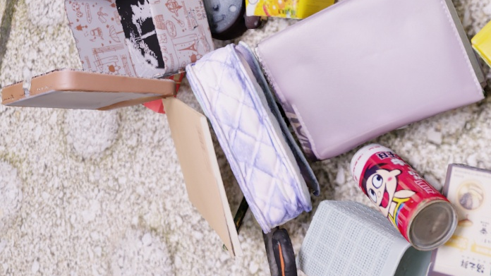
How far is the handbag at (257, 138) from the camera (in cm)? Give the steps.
Opposite edges: (211, 51), (295, 218)
True span ≈ 19.7 cm
Span in the image = sqrt((295 - 211)^2 + (218 - 51)^2) = 187 px
Focal length ≈ 650 px
Distance from the camera = focal length * true span / span in the image = 650 * 19.7 / 187 = 68.5 cm
